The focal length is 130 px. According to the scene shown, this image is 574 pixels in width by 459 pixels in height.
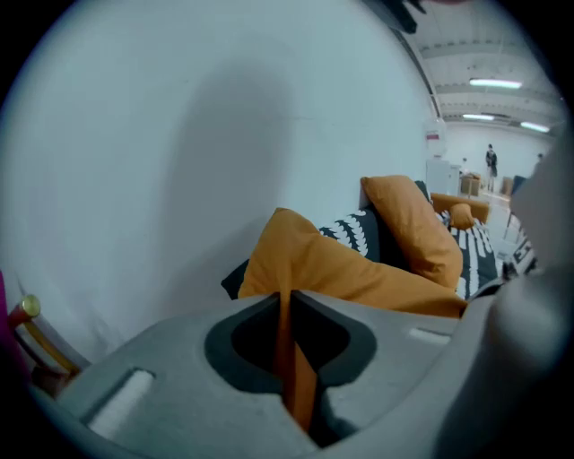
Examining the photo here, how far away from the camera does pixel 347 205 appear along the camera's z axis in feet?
1.35

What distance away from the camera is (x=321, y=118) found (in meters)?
0.29

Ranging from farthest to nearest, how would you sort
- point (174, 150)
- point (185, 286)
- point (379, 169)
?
point (379, 169)
point (185, 286)
point (174, 150)

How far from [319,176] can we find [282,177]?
0.11 meters

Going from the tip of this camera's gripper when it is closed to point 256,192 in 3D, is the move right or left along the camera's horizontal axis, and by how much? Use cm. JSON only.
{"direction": "left", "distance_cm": 7.1}

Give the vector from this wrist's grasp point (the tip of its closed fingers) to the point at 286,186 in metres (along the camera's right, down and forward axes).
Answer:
(-0.011, -0.144, 0.180)

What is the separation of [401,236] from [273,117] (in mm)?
478

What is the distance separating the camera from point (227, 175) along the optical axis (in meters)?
0.22

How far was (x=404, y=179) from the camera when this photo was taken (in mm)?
427

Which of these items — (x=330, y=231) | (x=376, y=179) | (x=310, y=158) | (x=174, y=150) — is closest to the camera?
(x=174, y=150)

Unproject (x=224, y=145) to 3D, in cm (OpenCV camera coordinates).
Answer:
(-11.2, -14.6, 20.7)

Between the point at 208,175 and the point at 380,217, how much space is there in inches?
20.19

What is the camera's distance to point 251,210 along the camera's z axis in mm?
264

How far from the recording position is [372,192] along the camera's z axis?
412mm

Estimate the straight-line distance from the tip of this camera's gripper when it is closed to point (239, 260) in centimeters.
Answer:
20.0

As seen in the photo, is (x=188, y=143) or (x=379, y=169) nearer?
(x=188, y=143)

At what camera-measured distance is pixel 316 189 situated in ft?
1.09

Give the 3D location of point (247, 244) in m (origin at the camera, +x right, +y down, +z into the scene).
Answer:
(-0.085, 0.035, 0.276)

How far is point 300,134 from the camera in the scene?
0.895 feet

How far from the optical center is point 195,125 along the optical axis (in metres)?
0.17

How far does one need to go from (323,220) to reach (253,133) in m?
0.27

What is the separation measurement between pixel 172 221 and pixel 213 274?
13.1cm

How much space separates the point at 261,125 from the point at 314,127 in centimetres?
13.8

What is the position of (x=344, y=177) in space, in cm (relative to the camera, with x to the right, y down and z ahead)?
(17.3, -15.3, 37.9)

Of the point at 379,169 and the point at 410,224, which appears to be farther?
the point at 379,169

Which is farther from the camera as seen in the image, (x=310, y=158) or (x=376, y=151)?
(x=376, y=151)

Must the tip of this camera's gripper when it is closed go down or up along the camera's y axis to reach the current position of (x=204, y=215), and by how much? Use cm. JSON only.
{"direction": "up", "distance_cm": 7.5}
